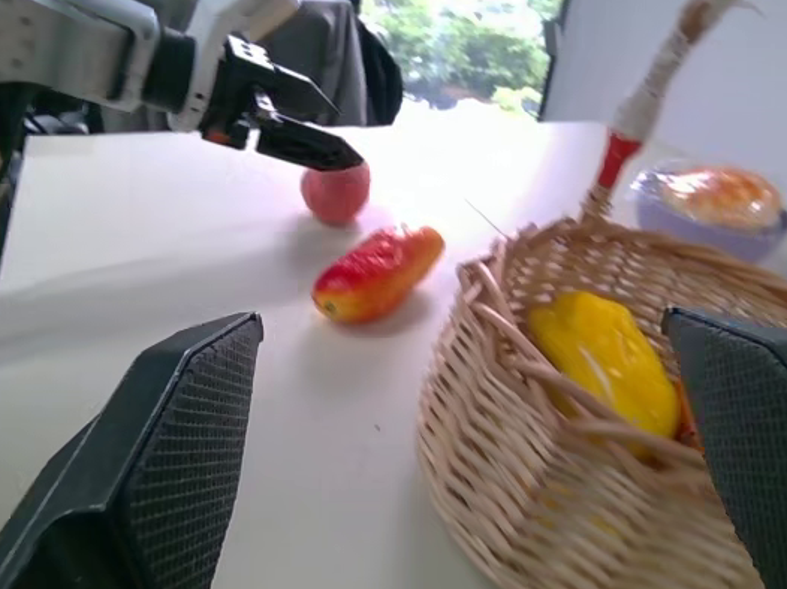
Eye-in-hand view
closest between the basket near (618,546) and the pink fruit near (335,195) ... The basket.
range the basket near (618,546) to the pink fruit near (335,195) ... 35.0 centimetres.
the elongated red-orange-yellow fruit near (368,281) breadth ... 4.7 centimetres.
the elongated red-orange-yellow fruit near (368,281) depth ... 37.4 centimetres.
